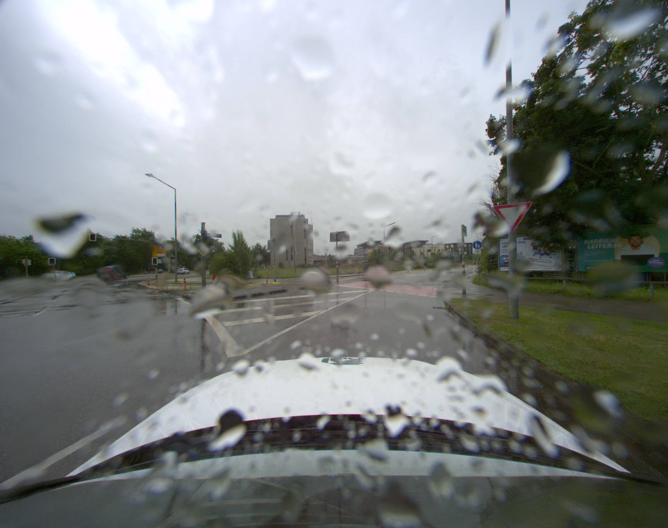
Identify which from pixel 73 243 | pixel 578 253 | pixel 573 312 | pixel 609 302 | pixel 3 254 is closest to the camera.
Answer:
pixel 573 312

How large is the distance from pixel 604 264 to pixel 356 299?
1614 cm

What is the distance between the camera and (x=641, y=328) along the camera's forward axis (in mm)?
5767

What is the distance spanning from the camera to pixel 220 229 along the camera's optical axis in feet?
44.0

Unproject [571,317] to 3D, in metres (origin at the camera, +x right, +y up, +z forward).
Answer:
(6.44, -1.50, 6.91)

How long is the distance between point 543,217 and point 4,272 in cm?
7839

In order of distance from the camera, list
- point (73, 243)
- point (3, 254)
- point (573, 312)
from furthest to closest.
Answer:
point (73, 243) > point (3, 254) > point (573, 312)

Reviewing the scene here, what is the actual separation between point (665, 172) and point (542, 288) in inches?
407

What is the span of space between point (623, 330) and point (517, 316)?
1.96m

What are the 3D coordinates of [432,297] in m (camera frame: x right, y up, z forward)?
(4.51, -1.65, 12.06)

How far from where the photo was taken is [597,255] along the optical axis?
15.6 meters

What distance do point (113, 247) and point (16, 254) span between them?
60.3ft

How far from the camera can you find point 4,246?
43623 mm

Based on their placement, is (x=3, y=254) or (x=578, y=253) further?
(x=3, y=254)

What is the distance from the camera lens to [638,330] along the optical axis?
550cm

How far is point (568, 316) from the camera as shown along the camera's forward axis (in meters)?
7.09

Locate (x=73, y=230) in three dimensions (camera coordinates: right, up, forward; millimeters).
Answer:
(-55832, 6603, 52599)

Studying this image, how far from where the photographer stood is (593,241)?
15652 millimetres

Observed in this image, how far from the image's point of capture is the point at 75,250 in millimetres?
51828

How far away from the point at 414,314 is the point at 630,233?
14.9 metres

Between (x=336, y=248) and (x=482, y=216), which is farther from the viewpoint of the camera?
(x=336, y=248)

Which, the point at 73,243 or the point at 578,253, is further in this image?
the point at 73,243

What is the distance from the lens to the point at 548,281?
14692mm
